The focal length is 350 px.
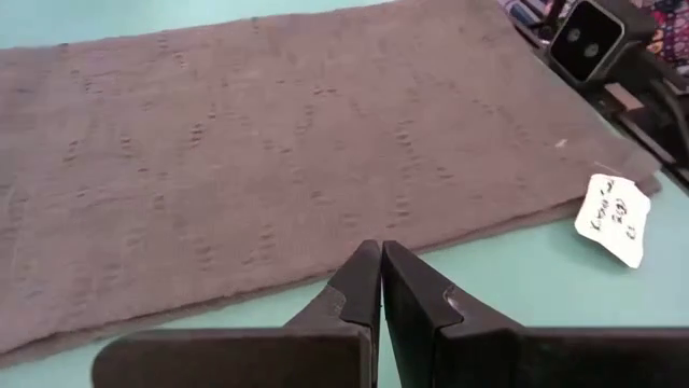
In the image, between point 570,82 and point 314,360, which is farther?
point 570,82

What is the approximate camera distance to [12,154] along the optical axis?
0.206 meters

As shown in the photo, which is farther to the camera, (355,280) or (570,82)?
(570,82)

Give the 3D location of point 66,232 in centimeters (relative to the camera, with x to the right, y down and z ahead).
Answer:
(-14.5, 1.8, 17.7)

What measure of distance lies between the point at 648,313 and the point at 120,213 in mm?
266

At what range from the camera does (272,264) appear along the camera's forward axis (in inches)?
6.64

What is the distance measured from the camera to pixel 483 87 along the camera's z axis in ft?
0.826

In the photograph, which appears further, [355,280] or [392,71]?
[392,71]

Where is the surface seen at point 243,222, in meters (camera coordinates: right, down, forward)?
(-0.054, 0.013, 0.180)

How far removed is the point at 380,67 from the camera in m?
0.260

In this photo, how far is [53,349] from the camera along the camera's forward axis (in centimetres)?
14.5

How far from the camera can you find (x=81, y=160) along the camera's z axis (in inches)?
8.09

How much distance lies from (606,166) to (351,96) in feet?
0.546

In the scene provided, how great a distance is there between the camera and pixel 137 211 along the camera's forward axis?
18.4 cm

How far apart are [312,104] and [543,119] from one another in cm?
15.6

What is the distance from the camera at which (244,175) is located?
19.8 cm

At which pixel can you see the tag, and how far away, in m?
(616, 219), 0.189 m

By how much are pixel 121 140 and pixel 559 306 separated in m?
0.260
